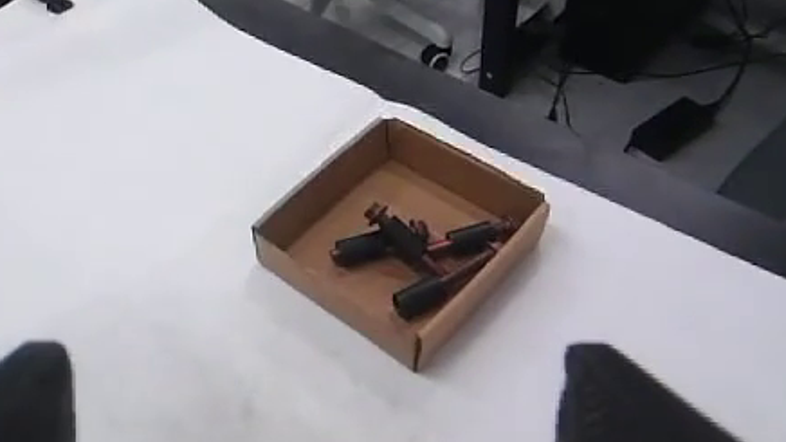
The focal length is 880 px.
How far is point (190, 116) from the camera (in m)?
0.775
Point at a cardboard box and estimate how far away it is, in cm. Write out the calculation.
Position in the image: (395, 165)
Edges: (317, 169), (491, 291)
Span in pixels = √((491 − 317)² + (291 − 169)²) = 213 px
Real span ≈ 15.7 cm
Distance = focal length × real span / span in pixels = 880 × 15.7 / 213 = 64.9 cm
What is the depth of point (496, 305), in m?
0.611
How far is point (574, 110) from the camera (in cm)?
179.2
